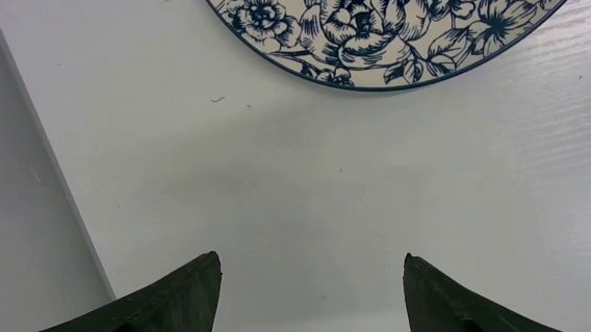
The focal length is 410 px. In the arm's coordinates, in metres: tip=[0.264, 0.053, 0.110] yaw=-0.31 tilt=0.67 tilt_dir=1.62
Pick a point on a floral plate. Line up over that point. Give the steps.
Floral plate: pixel (359, 26)
Where the gripper would land: (363, 203)
Gap right in the image ≈ 0.000 m
Gap up in the image ≈ 0.096 m
Image right, in the arm's axes = (cos(yaw), sin(yaw)) = (cos(-0.31), sin(-0.31)) = (0.952, -0.305)
Image up, in the arm's axes = (-sin(yaw), cos(yaw)) = (0.305, 0.952)
Move = gap right × image right + gap up × image up = 0.000 × (0.952, -0.305) + 0.096 × (0.305, 0.952) = (0.029, 0.091) m
New position = tip + move = (0.264, 0.053) + (0.029, 0.091) = (0.293, 0.144) m
Distance to move = √(0.029² + 0.091²) = 0.096 m
Lined up already (within 0.02 m)? 0.096 ≥ 0.02, so no
